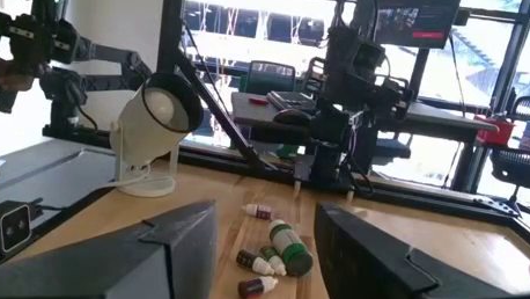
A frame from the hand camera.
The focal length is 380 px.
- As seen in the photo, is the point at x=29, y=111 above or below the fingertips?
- above
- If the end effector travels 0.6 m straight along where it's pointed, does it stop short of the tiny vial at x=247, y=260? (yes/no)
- no
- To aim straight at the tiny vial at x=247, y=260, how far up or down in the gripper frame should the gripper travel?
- 0.234 m down
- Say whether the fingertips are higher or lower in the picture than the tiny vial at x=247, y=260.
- higher
